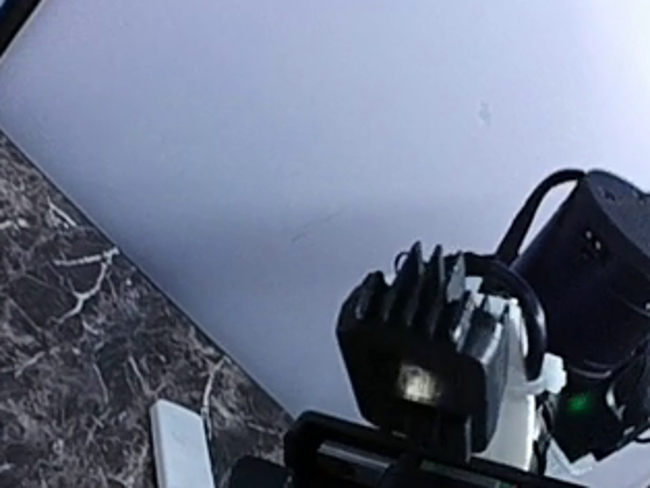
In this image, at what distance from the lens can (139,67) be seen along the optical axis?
820mm

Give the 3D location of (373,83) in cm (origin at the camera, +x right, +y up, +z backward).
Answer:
(5.3, 17.9, -77.8)

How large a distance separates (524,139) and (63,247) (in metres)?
0.507

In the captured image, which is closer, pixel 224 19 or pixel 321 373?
pixel 224 19

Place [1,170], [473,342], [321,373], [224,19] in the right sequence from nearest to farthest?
[473,342] → [1,170] → [224,19] → [321,373]

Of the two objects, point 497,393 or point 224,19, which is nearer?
point 497,393

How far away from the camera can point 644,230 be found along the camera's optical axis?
241 mm

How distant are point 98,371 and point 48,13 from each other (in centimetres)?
48.6

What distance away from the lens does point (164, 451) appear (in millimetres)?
567

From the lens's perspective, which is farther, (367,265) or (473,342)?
(367,265)

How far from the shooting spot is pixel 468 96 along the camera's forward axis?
0.761m

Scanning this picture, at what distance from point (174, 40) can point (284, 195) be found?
0.745ft

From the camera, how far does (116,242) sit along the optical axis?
866mm

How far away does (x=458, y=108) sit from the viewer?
0.766m

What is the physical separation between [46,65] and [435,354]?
822 millimetres

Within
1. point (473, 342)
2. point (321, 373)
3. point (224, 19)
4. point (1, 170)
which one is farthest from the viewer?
point (321, 373)

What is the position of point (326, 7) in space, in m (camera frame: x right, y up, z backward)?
(0.001, 0.266, -0.768)

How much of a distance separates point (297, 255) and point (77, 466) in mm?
397

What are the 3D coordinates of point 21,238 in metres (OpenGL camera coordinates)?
(-0.299, 0.011, -0.662)

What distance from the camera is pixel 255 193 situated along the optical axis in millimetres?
825

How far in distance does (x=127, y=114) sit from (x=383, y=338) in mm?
743

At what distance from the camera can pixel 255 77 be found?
31.45 inches

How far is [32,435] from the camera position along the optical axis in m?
0.490
